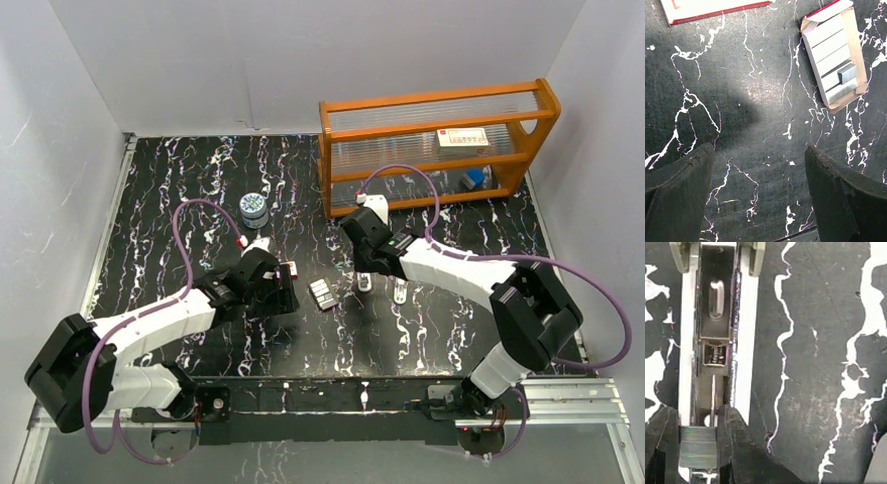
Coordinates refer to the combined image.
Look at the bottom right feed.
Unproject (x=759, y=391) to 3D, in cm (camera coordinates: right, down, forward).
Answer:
(-0.3, 1.2, 20.4)

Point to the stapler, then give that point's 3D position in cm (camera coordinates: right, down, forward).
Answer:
(716, 304), at (-1.6, -1.9, 15.0)

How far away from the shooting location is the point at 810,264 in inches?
7.61

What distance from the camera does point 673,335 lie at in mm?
196

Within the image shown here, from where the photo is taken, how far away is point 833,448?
0.212 metres

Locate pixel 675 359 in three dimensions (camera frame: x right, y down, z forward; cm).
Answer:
(-3.9, -0.2, 19.8)

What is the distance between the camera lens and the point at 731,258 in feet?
0.471

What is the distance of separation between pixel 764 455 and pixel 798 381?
0.104 metres

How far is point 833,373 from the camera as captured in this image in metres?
0.204

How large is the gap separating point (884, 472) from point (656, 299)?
11.9 centimetres

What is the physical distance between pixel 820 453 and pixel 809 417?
0.018 m

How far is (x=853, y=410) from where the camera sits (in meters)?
0.208

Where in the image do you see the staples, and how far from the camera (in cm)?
(700, 445), 15.5 cm

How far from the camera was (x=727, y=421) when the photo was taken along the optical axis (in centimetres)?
12.7

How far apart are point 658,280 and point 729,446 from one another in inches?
4.19

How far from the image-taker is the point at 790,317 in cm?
19.7
